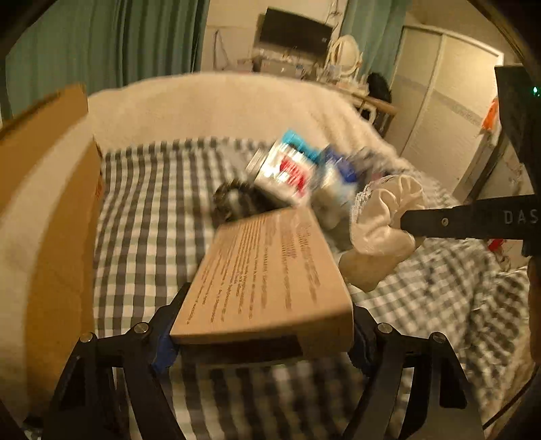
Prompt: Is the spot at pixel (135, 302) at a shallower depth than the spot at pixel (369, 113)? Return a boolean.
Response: true

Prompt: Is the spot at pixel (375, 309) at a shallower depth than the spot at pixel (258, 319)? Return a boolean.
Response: false

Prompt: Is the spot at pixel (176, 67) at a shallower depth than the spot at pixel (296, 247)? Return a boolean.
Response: false

